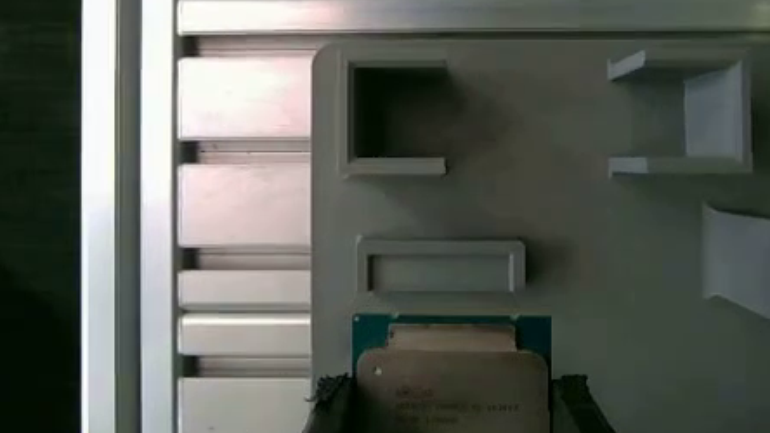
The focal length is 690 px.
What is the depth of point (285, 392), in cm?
25.4
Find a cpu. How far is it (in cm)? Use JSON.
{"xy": [450, 430], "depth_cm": 15.0}
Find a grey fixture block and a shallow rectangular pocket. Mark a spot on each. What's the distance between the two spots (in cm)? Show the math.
Grey fixture block: pixel (606, 264), depth ≈ 24.7 cm
Shallow rectangular pocket: pixel (441, 267), depth ≈ 23.9 cm
Difference in the image plane ≈ 6.0 cm
Depth difference = 24.7 − 23.9 = 0.8 cm
Distance = √(difference in the image plane² + depth difference²) = √(6.0² + 0.8²) = 6.1 cm
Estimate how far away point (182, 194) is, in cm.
25.8
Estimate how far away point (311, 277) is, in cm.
24.9
